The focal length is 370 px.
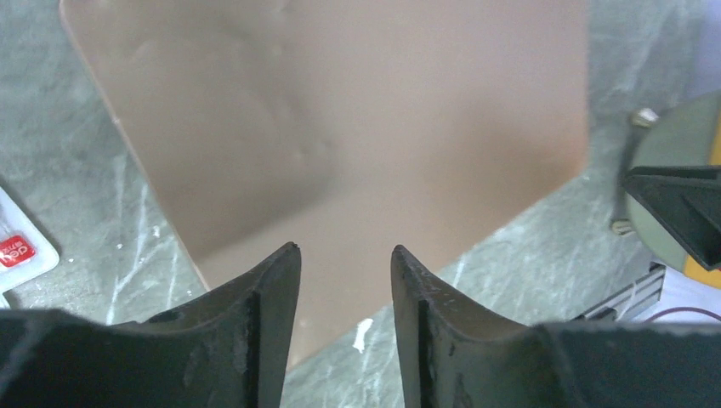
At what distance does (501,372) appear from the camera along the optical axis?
1.69 inches

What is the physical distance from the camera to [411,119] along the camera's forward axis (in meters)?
0.211

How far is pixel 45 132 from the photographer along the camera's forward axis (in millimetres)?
179

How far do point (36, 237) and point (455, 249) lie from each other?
240 millimetres

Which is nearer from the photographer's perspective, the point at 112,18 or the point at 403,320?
the point at 403,320

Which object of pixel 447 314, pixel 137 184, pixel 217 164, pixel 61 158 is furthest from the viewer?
pixel 137 184

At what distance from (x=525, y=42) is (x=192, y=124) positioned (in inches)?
8.64

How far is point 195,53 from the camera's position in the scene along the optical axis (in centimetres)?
14.8

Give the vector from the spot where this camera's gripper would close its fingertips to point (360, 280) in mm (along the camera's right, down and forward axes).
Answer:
(6, 27, 67)

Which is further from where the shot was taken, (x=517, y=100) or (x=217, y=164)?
(x=517, y=100)

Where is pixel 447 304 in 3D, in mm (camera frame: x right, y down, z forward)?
(21, 23, 86)

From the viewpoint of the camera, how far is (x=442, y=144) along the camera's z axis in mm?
227

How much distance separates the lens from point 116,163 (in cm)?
19.7

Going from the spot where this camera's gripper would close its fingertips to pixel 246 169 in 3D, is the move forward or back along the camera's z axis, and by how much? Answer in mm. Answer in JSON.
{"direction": "forward", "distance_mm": 20}

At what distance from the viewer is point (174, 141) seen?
0.495 feet

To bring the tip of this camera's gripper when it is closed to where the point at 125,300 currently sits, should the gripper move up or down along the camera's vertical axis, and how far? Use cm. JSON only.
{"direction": "down", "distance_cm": 3.8}

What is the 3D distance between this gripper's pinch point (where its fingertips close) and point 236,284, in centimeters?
5.7

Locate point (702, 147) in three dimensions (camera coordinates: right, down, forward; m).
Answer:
(0.385, -0.066, 0.407)

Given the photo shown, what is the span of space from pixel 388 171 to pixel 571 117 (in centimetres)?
18.3

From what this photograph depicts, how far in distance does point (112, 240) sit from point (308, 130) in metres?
0.129

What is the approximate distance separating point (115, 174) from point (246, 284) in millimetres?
147

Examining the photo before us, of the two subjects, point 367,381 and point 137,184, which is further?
point 367,381

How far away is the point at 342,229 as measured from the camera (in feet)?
0.665

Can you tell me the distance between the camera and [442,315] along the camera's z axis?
3.03 inches

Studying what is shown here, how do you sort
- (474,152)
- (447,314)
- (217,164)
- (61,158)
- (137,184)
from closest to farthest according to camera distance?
1. (447,314)
2. (217,164)
3. (61,158)
4. (137,184)
5. (474,152)

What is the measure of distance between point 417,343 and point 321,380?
25.7cm

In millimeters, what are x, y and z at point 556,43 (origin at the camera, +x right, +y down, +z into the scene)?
(143, -118, 265)
